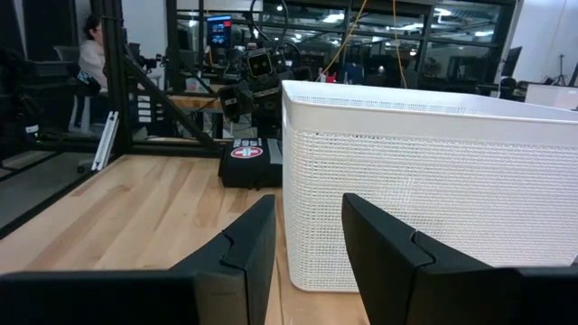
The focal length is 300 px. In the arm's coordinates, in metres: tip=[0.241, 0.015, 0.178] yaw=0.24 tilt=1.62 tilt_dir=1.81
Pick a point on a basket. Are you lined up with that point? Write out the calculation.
Basket: pixel (461, 159)
Spot straight below the gripper: below the image
Error right in the image ≈ 0.130 m
Error up in the image ≈ 0.127 m
Image right, in the arm's axes = (cos(yaw), sin(yaw)) = (cos(0.24), sin(0.24)) = (0.971, 0.238)
Image up, in the arm's axes = (-sin(yaw), cos(yaw)) = (-0.238, 0.971)
Move = error right × image right + error up × image up = 0.130 × (0.971, 0.238) + 0.127 × (-0.238, 0.971) = (0.096, 0.154) m
New position = tip + move = (0.241, 0.015) + (0.096, 0.154) = (0.337, 0.169) m
Length of the move = √(0.096² + 0.154²) = 0.181 m
Lined up (within 0.02 m)? 0.181 ≥ 0.02, so no
